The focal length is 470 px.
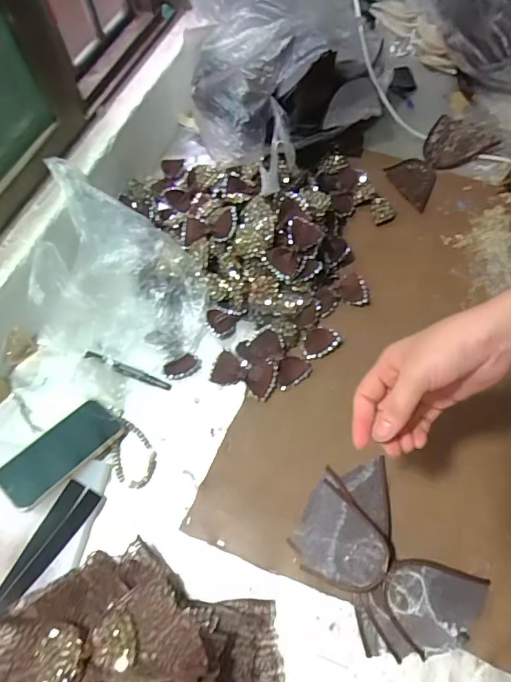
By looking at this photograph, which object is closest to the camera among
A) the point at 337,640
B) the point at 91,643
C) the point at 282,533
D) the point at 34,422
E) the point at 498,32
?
the point at 91,643

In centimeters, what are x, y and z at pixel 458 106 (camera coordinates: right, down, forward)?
(39.0, -45.0, 91.2)

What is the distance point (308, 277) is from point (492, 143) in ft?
1.488

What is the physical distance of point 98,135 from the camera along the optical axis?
0.771 meters

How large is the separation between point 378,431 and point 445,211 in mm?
551

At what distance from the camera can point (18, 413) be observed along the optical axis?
0.676 meters

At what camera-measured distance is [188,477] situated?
62.2 centimetres

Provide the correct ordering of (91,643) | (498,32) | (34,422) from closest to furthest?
(91,643), (34,422), (498,32)

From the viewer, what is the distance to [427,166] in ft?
2.761

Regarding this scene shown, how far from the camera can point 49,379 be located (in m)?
0.705

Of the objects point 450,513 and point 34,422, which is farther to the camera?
point 34,422

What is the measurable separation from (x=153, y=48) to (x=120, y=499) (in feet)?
2.531

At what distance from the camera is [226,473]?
62.7cm

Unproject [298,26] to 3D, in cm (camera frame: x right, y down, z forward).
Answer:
(5.9, -43.3, 65.3)

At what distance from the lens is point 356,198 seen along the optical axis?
0.811 m

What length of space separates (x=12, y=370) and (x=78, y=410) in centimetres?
14.3

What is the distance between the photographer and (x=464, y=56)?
883 millimetres

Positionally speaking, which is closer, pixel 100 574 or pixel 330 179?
pixel 100 574

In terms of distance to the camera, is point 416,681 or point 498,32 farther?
point 498,32

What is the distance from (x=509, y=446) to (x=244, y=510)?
34.5 centimetres

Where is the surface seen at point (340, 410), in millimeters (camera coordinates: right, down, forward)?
(115, 94, 641)

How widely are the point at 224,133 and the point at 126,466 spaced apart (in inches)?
19.45

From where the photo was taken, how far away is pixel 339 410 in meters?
0.642
